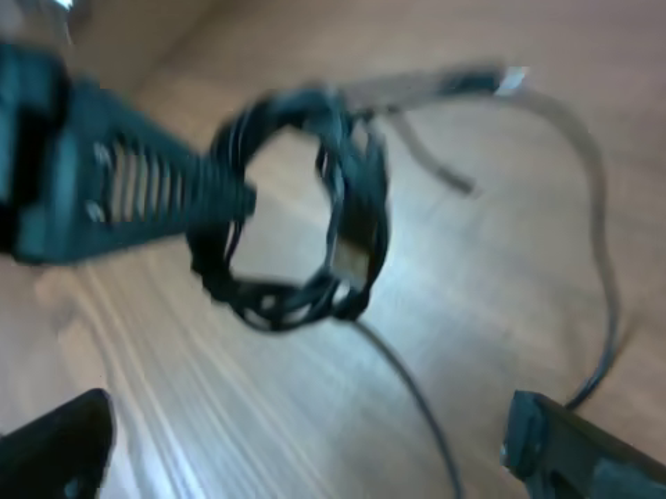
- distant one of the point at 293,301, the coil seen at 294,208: The coil seen at 294,208.
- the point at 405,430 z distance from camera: 29cm.
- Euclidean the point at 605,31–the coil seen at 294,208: 31cm.
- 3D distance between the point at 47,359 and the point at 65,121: 44cm.
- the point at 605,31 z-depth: 38cm.
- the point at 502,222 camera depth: 33cm.
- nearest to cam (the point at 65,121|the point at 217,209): The point at 65,121.
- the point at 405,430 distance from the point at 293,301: 16cm.
